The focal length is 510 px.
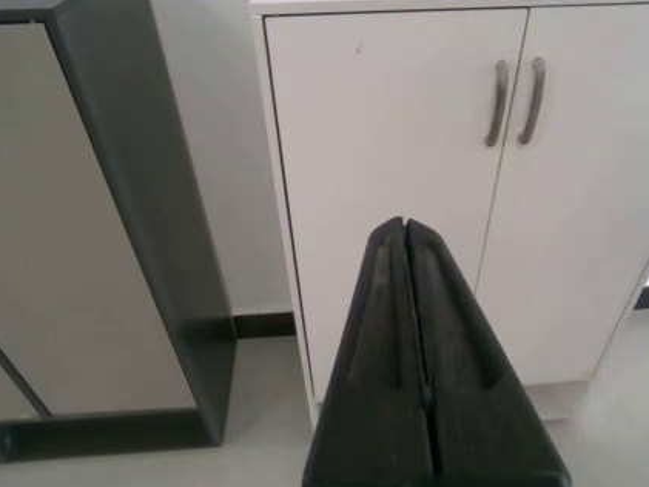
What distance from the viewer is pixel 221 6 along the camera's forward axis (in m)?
0.55

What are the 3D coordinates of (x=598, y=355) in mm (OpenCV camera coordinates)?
(357, 145, 625)

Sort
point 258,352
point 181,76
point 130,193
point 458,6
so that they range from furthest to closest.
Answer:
point 258,352, point 181,76, point 130,193, point 458,6

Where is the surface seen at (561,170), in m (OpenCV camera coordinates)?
(0.217, -0.067, 0.447)

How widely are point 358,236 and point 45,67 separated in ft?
0.92

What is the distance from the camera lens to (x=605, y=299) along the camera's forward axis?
0.56m

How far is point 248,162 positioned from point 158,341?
0.25m

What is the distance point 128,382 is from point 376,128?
0.43 meters

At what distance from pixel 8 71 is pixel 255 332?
1.853 ft

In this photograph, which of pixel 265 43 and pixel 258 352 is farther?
pixel 258 352

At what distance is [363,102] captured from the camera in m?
0.40

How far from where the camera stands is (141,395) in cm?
63.0

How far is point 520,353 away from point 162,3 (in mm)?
583

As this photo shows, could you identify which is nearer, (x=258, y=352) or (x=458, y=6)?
(x=458, y=6)

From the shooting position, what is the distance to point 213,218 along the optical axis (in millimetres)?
729

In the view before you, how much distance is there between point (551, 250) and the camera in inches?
20.03

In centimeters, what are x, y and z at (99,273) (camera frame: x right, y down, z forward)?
(-21.6, 2.9, 50.3)

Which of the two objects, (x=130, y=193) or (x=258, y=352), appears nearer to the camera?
(x=130, y=193)

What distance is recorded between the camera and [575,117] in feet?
1.36

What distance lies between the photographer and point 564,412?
2.298ft

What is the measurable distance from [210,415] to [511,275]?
43.0 centimetres

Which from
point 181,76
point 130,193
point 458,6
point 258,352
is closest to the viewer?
point 458,6

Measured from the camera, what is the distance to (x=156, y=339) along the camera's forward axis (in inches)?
22.33
